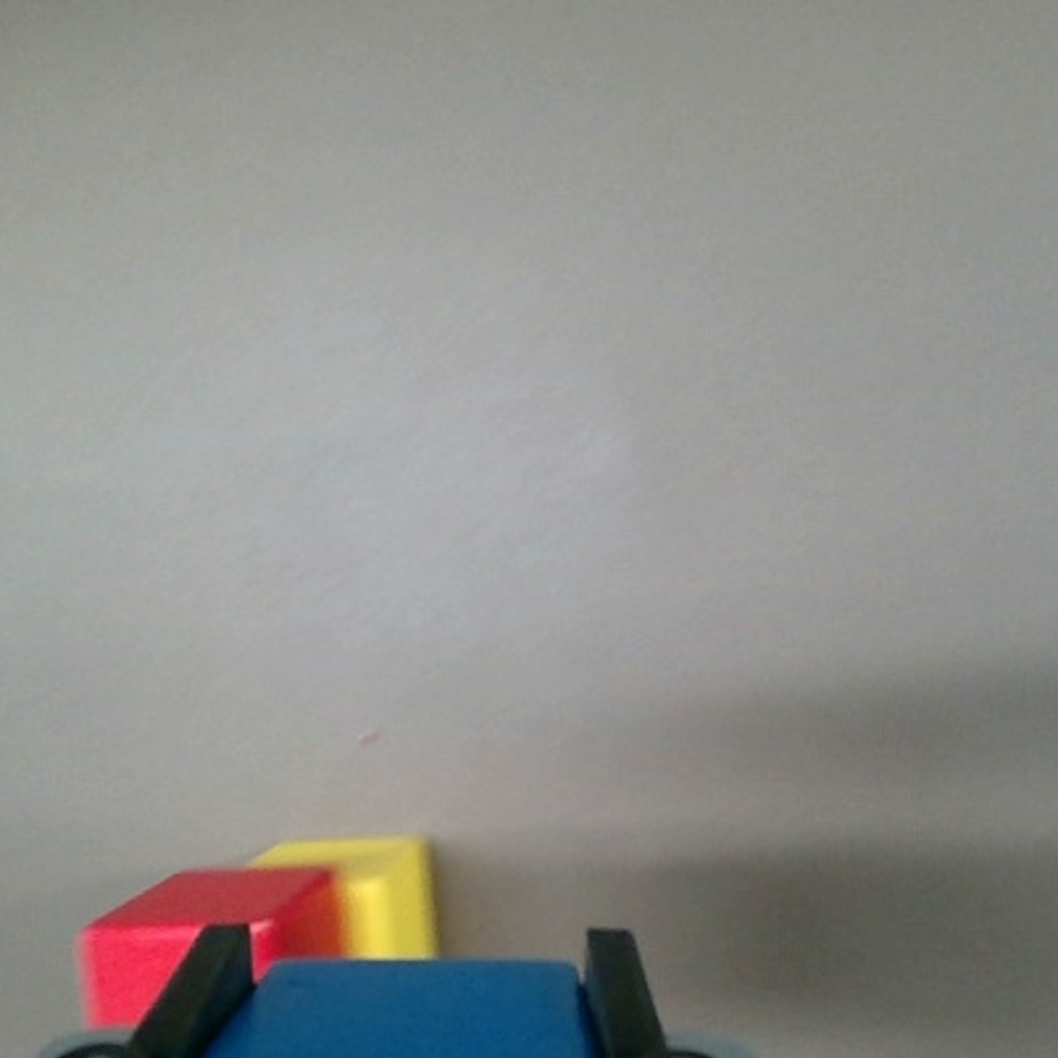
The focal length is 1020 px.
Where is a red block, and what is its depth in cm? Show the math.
Location: (135, 946)
Edge pixels: (82, 972), (332, 890)
Apparent size = sqrt((332 - 82)^2 + (972 - 890)^2) = 263 px
Physical size ≈ 6.3 cm
Distance = focal length * physical size / apparent size = 1020 * 6.3 / 263 = 24.4 cm
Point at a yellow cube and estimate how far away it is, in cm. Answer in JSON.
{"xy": [382, 875], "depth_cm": 28.9}
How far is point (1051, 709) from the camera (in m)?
0.29
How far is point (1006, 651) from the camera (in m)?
0.29
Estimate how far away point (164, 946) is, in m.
0.24
